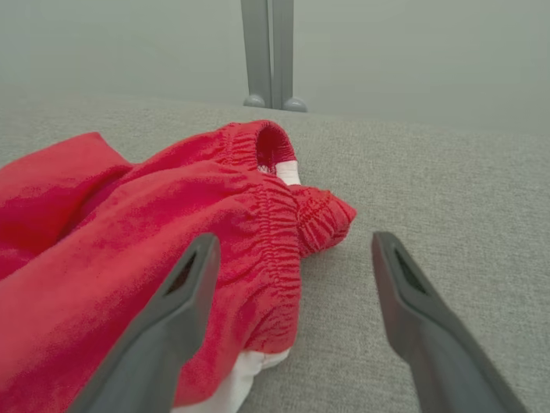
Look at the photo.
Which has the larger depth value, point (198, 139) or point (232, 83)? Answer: Point (232, 83)
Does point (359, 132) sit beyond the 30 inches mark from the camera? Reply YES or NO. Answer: NO
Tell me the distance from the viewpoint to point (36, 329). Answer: 5.2 inches
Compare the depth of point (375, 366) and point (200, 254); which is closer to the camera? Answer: Point (200, 254)
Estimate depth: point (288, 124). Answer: 12.8 inches
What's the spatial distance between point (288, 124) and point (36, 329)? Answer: 9.6 inches
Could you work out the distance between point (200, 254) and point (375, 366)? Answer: 4.0 inches
